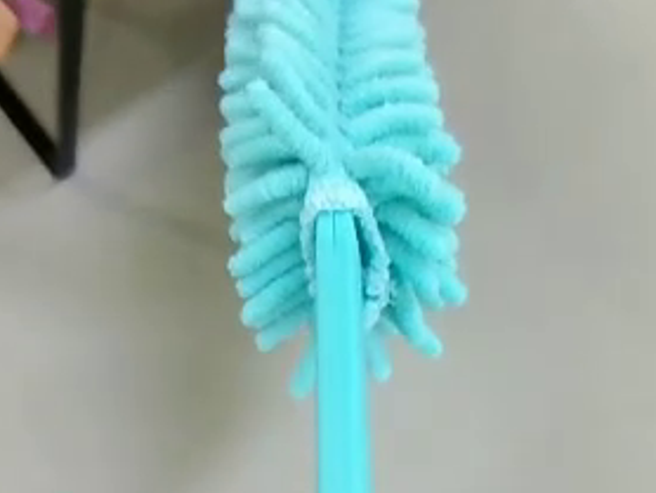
Work out whether the spot at (532, 314) or the spot at (62, 239) is the more distant one. Tell me briefly.
Farther: the spot at (532, 314)

Does the spot at (95, 274) appear deeper in the image than the spot at (628, 364)? Yes or no?
No

Estimate the camera's range to the spot at (482, 116). Tell me briefly.
Approximately 51.7 centimetres.

